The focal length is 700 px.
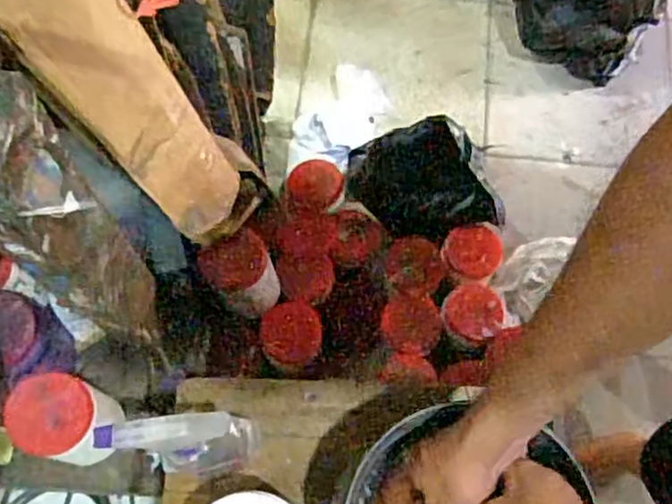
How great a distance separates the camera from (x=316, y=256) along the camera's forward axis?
3.980ft

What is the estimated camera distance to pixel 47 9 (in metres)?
0.78

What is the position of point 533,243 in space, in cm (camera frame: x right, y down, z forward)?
(38.9, -1.5, 133.5)

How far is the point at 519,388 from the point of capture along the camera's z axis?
43.0 centimetres

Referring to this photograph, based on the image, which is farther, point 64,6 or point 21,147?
point 64,6

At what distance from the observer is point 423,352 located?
1164 millimetres

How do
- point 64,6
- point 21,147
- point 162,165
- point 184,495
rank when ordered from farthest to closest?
point 162,165 > point 64,6 > point 184,495 > point 21,147

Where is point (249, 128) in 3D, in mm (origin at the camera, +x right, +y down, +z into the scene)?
(-144, -213, 1230)

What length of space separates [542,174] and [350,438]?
913mm

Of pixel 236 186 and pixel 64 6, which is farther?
pixel 236 186

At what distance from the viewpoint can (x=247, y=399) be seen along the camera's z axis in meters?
0.73

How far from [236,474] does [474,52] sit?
1170 mm

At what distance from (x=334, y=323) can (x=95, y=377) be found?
38.4cm

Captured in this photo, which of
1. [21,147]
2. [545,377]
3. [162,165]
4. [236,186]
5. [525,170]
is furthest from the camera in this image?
[525,170]

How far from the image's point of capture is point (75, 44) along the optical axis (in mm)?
830

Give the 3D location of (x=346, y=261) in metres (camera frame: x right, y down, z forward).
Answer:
(0.022, 0.018, 1.218)

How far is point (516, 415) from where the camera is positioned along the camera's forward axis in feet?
1.45

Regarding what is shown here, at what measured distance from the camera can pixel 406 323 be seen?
1.19m

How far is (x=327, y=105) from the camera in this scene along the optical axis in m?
1.50

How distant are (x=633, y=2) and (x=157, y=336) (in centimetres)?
114.1

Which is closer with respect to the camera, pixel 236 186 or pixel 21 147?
pixel 21 147

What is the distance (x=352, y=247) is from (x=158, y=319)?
1.148 ft

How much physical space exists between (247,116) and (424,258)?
38.9cm
